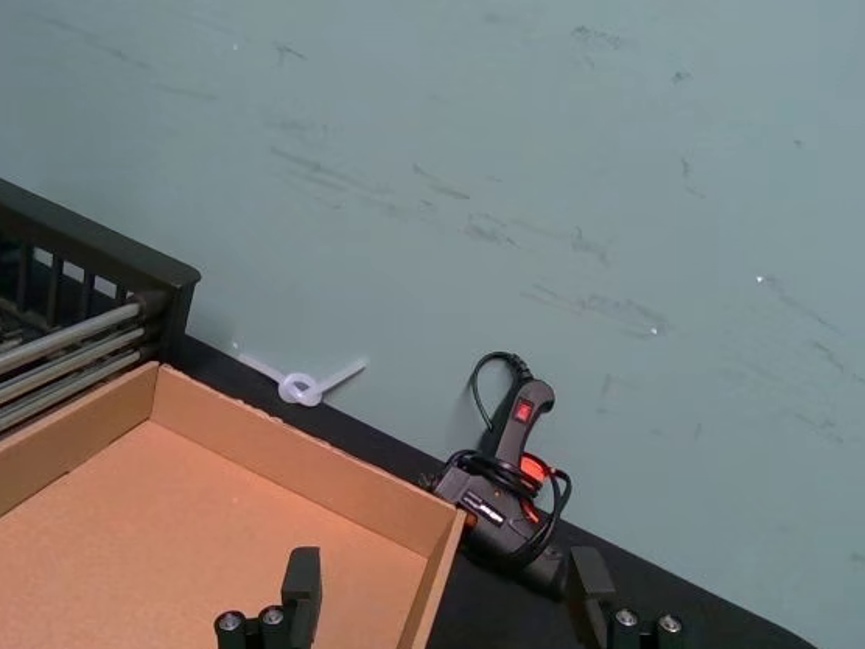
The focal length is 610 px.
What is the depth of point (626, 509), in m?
0.412
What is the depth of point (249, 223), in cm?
42.4
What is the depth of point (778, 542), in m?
0.390
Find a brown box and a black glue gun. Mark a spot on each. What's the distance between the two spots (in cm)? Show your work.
Brown box: at (89, 543), depth ~ 28.1 cm
Black glue gun: at (493, 481), depth ~ 35.6 cm
Difference across the image ~ 19.6 cm
Depth difference = 35.6 - 28.1 = 7.5 cm
Distance = sqrt(difference across the image**2 + depth difference**2) = sqrt(19.6**2 + 7.5**2) = 21.0 cm
